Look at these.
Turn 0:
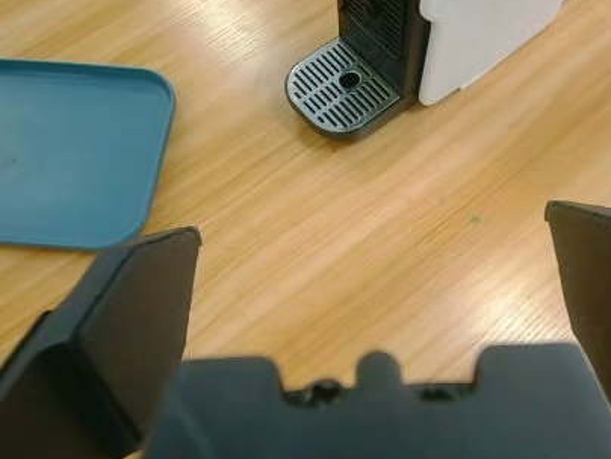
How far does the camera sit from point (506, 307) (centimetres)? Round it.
33
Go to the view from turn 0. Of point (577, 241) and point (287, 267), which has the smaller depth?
point (577, 241)
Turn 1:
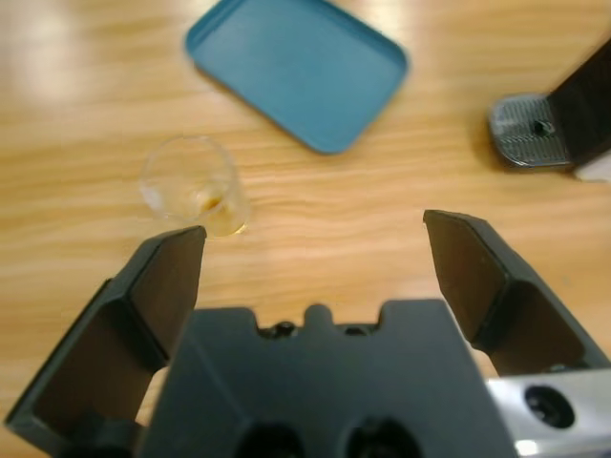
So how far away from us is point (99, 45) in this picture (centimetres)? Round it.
34
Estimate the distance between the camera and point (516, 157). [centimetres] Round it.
29
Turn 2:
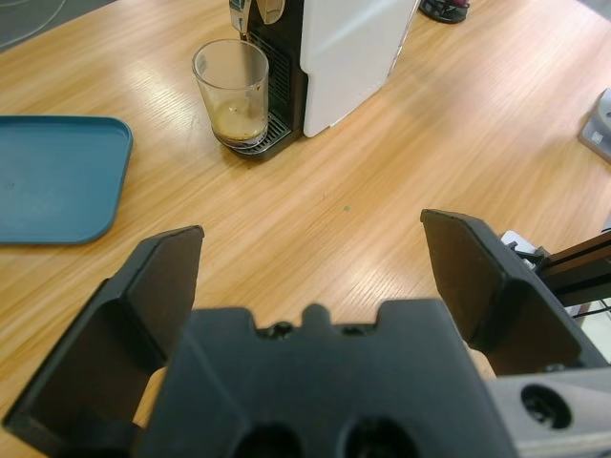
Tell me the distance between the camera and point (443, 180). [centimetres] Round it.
39
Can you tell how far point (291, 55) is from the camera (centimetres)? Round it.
28
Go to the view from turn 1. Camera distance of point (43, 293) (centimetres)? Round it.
28
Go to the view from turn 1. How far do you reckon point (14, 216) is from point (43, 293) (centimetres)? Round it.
10
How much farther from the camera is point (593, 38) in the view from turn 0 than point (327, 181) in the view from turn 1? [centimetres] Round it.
10
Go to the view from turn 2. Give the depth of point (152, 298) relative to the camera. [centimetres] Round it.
8
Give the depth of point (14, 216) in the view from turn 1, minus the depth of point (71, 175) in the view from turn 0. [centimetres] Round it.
-11
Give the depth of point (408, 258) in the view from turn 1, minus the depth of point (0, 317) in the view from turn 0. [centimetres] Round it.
-7
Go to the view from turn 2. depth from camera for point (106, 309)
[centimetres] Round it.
7
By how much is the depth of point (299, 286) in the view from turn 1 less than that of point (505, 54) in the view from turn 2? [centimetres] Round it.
23
